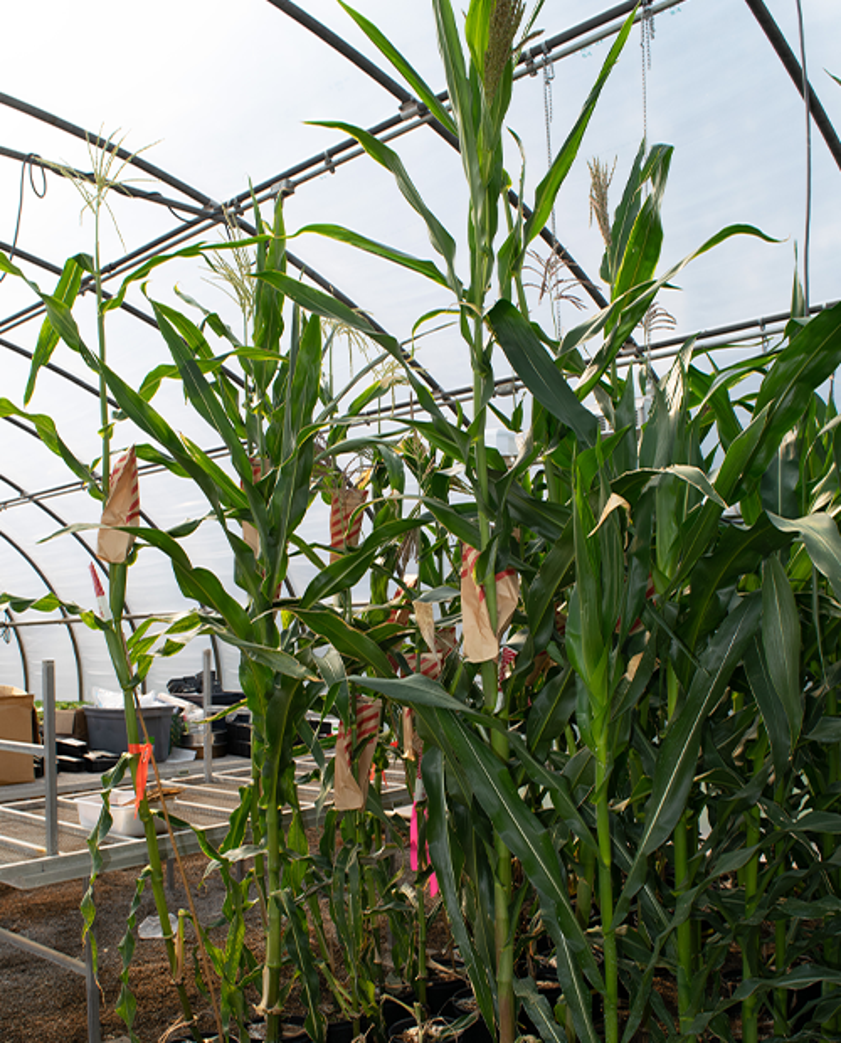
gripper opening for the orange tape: 0.1 ft
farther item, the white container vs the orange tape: the white container
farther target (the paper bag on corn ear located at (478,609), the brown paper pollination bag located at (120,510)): the brown paper pollination bag
